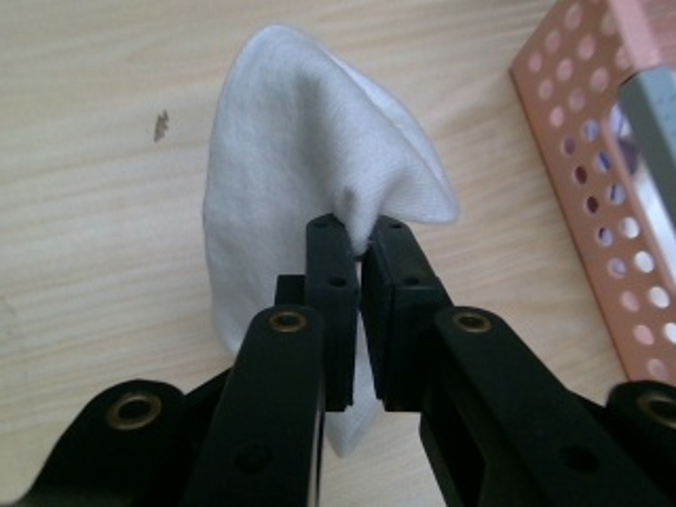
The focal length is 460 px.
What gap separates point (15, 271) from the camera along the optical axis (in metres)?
0.194

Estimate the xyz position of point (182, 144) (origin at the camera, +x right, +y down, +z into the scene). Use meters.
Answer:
(-0.074, -0.052, 0.217)

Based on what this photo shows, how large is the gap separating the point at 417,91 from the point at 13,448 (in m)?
0.245

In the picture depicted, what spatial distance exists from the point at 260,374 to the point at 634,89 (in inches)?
6.47

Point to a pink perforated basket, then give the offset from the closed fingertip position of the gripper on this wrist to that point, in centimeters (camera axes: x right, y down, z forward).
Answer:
(603, 212), offset (11.1, -2.0, 9.3)

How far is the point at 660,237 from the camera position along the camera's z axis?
183 mm

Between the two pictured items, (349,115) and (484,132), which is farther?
(484,132)

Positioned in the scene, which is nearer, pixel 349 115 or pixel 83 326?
pixel 349 115

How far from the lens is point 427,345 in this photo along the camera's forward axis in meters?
0.083

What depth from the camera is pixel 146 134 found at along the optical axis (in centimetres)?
21.6

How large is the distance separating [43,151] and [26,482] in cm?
14.3

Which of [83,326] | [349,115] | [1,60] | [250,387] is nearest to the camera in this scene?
[250,387]

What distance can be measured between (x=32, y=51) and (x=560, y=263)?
0.279 m

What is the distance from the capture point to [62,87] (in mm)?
215

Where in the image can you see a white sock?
[298,201]

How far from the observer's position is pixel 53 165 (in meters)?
0.206

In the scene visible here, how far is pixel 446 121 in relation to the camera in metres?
0.238

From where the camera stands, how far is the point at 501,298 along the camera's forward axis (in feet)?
0.726

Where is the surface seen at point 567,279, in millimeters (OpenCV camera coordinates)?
(112, 13, 228)
